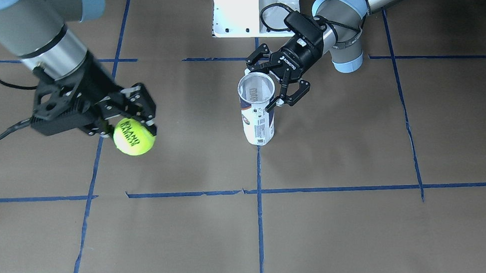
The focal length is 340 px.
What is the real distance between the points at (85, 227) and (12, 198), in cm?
19.5
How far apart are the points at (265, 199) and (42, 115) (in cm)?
49.4
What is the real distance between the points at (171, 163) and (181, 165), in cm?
2.6
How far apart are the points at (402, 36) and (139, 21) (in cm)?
79.6
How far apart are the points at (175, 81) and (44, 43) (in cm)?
52.7
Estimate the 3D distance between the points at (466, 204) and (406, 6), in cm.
65.4
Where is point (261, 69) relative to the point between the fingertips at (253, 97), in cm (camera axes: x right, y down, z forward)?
1.8, -6.1, 0.7
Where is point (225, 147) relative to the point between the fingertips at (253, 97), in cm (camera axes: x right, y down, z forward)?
-8.4, 10.7, 15.0
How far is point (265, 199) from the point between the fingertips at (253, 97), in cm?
25.0
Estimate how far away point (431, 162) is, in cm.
88.6
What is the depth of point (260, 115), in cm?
73.7
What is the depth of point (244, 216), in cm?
81.1
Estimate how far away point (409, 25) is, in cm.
107.6
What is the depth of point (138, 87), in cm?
54.9
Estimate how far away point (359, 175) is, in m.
0.862
